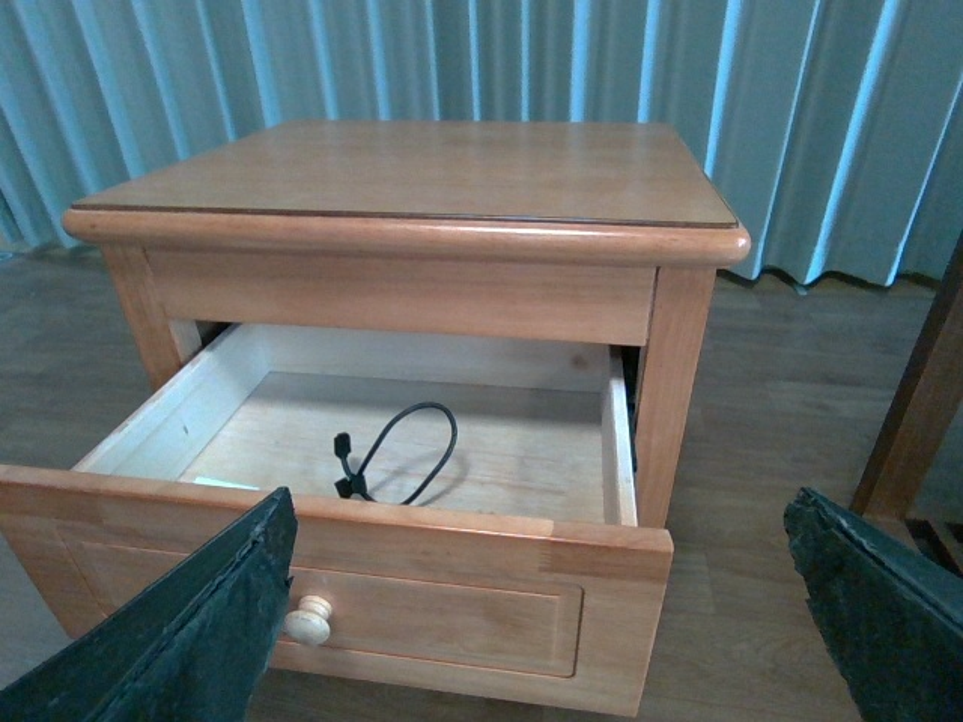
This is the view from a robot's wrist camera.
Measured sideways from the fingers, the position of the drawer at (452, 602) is 25 millimetres left.
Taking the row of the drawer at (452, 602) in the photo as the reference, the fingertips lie above it.
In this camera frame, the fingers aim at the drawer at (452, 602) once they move down.
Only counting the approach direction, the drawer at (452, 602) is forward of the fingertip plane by 138 millimetres.
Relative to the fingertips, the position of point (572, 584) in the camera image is lower.
